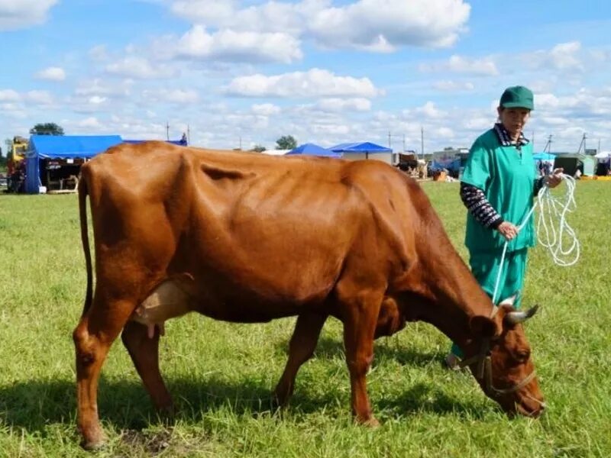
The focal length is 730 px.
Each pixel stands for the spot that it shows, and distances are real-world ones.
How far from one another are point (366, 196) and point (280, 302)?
3.04 ft

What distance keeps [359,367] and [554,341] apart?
277 centimetres

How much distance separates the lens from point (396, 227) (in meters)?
5.03

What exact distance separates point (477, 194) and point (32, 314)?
4.97 metres

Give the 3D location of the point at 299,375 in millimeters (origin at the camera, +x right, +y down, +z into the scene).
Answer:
(-55, 1250, 6242)

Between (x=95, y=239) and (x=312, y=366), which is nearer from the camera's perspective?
(x=95, y=239)

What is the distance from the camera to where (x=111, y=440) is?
481cm

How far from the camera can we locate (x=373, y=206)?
499 cm

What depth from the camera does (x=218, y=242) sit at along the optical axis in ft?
15.4

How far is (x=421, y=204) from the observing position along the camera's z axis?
5269 mm

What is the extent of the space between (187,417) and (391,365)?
2090 millimetres

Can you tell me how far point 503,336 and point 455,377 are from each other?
106 cm

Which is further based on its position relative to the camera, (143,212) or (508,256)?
(508,256)

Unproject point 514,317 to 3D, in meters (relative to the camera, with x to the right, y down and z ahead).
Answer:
(1.47, 0.62, 5.17)

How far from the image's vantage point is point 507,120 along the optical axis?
19.1 feet

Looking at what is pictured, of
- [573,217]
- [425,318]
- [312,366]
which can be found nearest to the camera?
[425,318]

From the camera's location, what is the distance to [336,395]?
569 centimetres

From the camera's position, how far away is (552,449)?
4.64 metres

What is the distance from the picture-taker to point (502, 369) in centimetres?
528

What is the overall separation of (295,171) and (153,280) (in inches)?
48.0

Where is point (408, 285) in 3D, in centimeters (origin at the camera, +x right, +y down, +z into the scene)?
(74, 40, 523)

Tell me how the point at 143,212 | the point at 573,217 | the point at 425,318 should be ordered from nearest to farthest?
the point at 143,212, the point at 425,318, the point at 573,217
